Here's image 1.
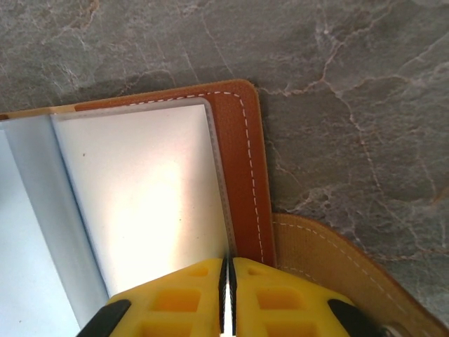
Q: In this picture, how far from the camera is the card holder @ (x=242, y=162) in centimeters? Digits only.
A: 8
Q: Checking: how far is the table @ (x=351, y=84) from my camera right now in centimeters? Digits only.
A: 7
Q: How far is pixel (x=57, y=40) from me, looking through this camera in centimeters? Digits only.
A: 9
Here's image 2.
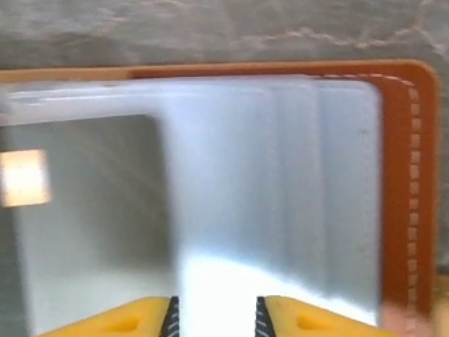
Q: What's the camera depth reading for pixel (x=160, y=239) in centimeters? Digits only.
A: 11
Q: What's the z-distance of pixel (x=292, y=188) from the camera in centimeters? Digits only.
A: 10
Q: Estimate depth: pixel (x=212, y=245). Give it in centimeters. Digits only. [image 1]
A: 9
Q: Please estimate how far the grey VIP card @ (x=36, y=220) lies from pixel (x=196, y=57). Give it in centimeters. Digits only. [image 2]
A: 5
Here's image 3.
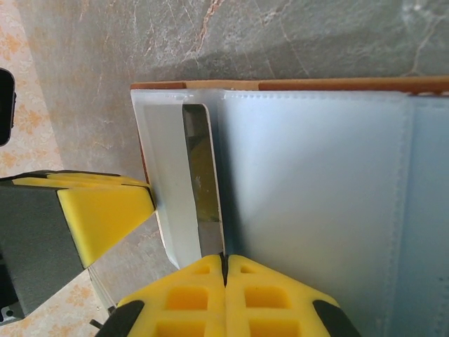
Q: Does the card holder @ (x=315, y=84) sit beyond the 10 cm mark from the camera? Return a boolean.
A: false
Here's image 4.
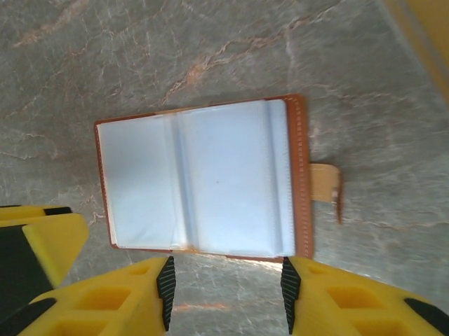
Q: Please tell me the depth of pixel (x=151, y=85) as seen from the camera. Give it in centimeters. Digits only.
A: 19
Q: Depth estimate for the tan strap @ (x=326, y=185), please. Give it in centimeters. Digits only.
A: 16
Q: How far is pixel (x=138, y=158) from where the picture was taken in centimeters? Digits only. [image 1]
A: 9
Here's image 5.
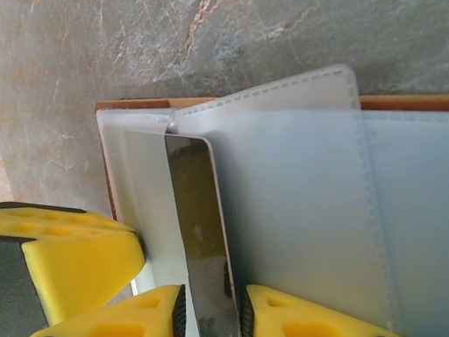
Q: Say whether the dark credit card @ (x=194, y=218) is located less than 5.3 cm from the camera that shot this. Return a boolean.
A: false
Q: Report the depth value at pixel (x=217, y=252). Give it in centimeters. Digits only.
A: 9
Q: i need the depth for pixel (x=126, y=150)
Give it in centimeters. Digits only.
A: 12
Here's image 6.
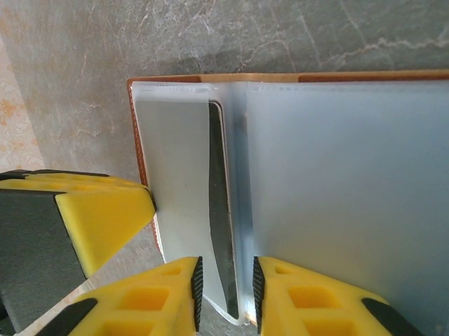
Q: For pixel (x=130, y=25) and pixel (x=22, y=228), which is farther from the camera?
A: pixel (x=130, y=25)
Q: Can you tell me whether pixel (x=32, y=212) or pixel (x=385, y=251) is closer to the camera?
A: pixel (x=385, y=251)
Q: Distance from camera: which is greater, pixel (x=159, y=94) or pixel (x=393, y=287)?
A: pixel (x=159, y=94)
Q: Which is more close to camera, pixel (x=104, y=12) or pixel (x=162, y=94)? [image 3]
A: pixel (x=162, y=94)
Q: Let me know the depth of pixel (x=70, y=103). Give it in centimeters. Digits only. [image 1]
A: 10
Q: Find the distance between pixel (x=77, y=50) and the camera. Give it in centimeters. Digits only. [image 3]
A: 24
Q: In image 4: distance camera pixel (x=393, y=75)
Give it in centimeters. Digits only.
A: 14
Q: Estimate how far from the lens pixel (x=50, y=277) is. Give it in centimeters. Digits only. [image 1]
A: 12
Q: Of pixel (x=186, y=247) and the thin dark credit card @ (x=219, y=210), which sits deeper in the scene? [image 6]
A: pixel (x=186, y=247)
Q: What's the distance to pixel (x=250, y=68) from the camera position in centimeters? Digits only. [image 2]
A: 10
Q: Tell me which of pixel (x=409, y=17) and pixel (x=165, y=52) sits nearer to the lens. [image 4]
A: pixel (x=409, y=17)
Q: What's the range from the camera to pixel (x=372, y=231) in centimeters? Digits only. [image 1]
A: 8
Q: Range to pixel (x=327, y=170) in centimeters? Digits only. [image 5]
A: 7
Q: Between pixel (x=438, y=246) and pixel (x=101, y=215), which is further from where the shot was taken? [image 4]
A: pixel (x=101, y=215)
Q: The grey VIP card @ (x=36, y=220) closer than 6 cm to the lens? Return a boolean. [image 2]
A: false
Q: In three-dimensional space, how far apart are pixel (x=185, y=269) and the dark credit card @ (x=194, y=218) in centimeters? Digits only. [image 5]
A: 2
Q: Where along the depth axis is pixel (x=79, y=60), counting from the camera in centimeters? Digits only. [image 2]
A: 11
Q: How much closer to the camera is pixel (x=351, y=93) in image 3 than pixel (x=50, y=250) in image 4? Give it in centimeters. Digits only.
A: 7
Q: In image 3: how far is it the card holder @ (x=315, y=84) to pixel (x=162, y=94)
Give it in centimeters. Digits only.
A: 7
